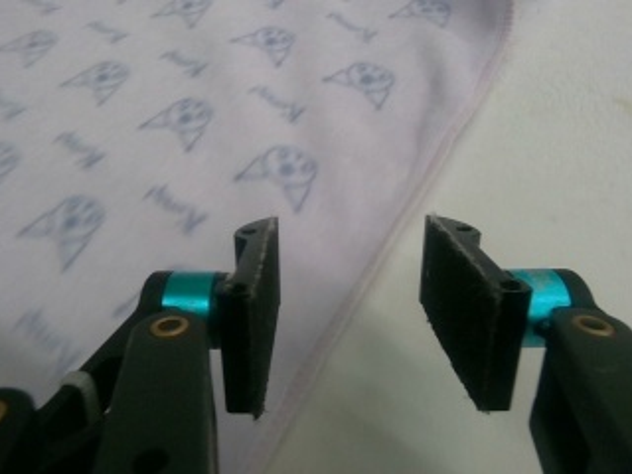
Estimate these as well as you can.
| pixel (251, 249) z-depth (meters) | 0.088 |
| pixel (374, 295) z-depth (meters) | 0.134 |
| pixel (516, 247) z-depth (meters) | 0.141 |
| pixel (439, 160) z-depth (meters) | 0.161 |
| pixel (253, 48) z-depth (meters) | 0.202 |
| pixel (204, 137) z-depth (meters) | 0.173 |
